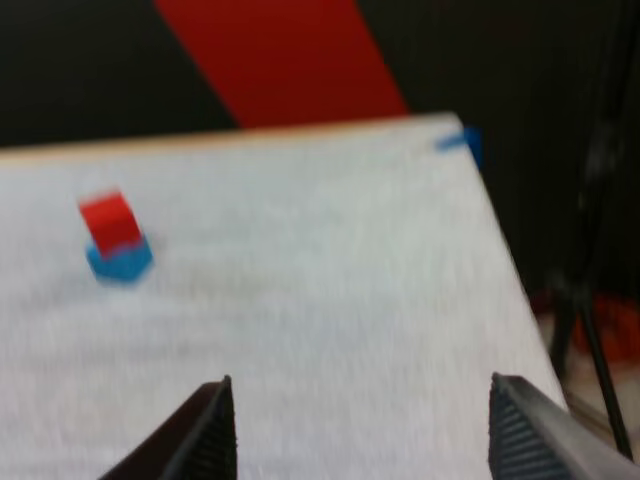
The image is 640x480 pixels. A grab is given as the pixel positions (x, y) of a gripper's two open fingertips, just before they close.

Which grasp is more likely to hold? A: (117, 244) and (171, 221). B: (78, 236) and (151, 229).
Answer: B

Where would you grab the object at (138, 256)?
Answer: [[80, 245], [149, 222]]

